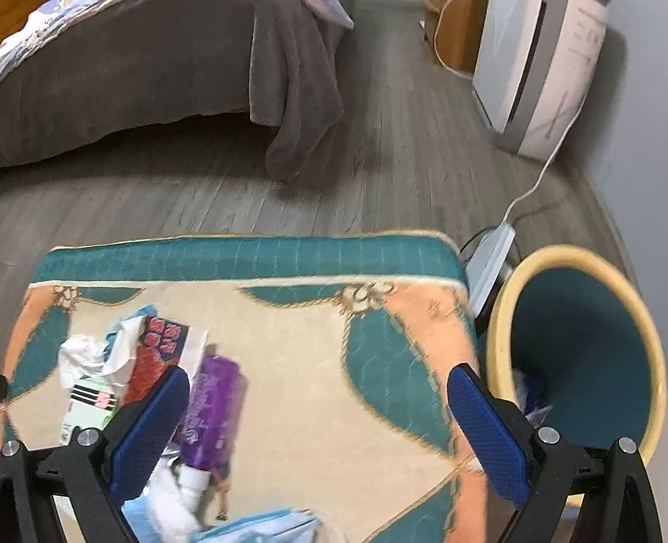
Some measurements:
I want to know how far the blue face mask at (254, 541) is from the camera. 0.144 m, roughly.
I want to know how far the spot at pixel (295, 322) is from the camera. 0.263 m, roughly.
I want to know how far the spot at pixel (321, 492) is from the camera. 0.191 m, roughly.
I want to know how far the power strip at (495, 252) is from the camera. 0.519 m, roughly.
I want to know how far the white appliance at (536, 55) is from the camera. 0.546 m, roughly.
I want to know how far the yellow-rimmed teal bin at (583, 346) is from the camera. 0.326 m, roughly.
